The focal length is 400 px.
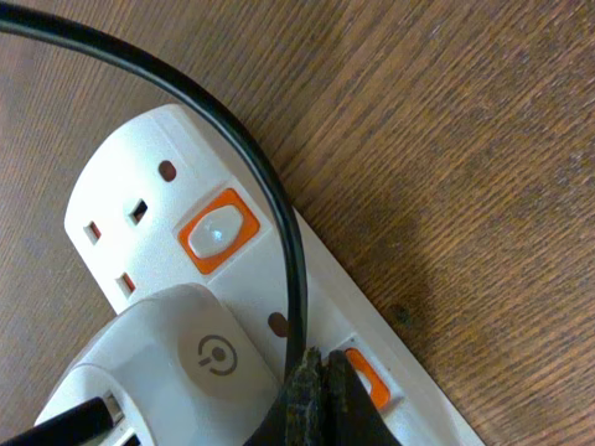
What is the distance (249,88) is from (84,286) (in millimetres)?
125

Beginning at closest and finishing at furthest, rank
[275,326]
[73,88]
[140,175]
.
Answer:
[275,326] → [140,175] → [73,88]

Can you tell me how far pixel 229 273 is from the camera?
4.28 inches

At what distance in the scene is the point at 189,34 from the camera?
145mm

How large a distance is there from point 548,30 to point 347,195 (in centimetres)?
6.4

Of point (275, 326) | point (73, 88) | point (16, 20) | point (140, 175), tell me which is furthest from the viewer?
point (73, 88)

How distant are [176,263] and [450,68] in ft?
0.30

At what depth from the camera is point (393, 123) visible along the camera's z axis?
0.11 m

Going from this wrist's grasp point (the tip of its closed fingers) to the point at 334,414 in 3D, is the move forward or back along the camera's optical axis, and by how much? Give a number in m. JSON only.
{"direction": "back", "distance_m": 0.031}

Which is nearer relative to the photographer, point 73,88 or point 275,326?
point 275,326

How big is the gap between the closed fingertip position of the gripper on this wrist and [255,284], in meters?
0.03

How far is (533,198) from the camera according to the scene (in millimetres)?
93

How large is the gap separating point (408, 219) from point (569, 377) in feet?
0.18

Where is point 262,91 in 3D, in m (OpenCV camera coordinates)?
(-0.011, -0.043, 0.131)

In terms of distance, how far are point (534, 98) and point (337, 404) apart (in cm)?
8.1

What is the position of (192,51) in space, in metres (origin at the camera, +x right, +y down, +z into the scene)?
(-0.037, -0.061, 0.144)

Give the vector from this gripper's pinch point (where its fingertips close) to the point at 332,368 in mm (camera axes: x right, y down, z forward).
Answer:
(0, -5, -14)

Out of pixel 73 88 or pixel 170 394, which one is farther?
pixel 73 88

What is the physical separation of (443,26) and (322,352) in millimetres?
88

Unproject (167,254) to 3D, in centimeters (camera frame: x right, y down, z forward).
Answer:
(-3.7, 0.9, 12.0)

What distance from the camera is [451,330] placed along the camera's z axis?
10.6cm

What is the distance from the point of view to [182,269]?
0.384 ft

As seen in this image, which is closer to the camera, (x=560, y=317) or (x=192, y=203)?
(x=560, y=317)

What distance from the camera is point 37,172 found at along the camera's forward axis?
20.3cm

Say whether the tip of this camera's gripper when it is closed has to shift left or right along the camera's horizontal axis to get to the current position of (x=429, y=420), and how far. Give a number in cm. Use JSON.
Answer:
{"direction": "right", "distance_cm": 2.4}

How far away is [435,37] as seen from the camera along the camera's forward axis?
101 mm

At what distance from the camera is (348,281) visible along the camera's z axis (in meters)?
0.11
